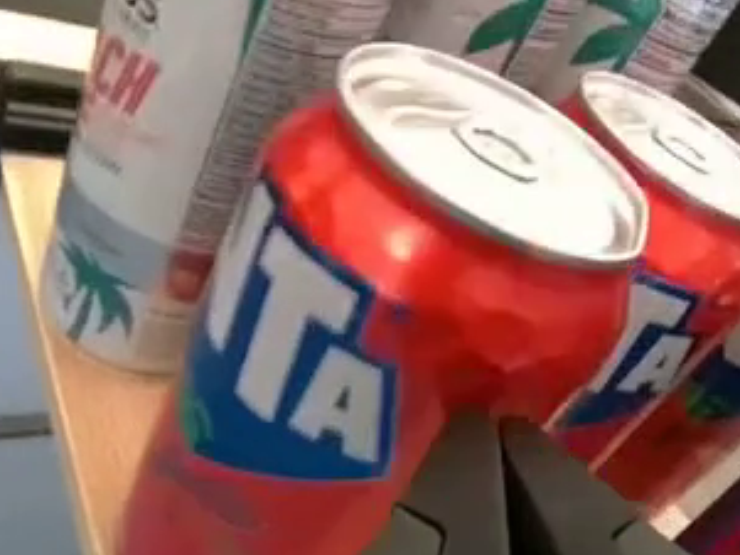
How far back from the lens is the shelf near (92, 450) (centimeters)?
19.4
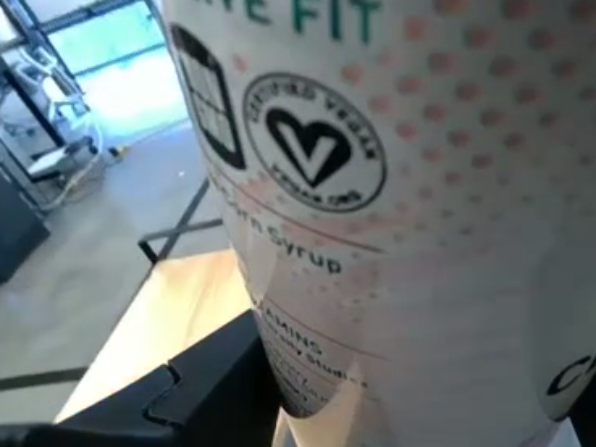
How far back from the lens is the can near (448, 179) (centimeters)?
4.2
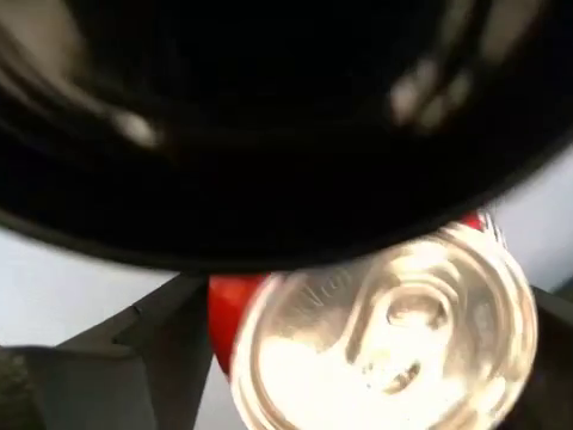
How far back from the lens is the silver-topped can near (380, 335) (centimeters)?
7.8
